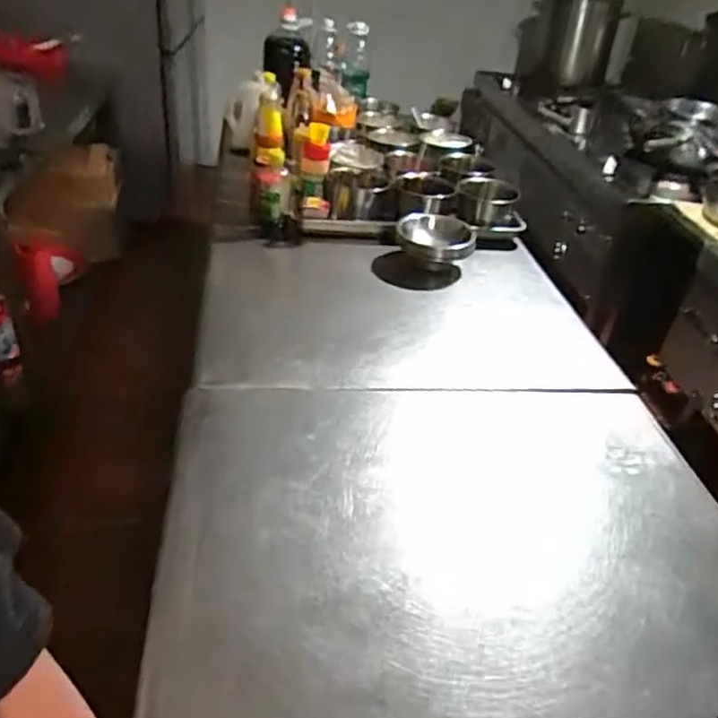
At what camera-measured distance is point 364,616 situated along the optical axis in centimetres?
67.4

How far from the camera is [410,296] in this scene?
132.3 cm

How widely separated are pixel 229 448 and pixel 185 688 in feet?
1.134

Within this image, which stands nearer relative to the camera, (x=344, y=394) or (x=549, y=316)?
(x=344, y=394)

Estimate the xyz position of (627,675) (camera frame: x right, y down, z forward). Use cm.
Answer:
(29.3, 34.5, 64.8)

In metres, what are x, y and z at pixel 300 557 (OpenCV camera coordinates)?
(-0.069, 0.236, 0.728)

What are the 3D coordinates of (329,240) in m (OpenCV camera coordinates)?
(-0.069, -0.278, 1.484)

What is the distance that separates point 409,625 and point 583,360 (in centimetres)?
67.3

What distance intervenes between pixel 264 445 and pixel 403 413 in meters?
0.222

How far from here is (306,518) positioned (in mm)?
781

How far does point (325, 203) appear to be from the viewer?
1.459 m

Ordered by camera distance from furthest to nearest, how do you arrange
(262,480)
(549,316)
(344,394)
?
(549,316) > (344,394) > (262,480)

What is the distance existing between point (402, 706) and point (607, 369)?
76.8cm

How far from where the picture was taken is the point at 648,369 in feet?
7.317

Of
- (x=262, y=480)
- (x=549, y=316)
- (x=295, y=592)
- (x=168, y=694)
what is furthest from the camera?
(x=549, y=316)

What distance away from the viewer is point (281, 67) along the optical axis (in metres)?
1.895

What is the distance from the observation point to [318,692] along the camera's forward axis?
0.607 m

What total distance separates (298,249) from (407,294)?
1.022 feet

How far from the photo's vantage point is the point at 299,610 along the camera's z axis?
675 millimetres

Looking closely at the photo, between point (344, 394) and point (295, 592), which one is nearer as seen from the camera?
point (295, 592)

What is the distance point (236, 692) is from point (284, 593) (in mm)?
115

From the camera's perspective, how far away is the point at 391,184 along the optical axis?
61.58 inches
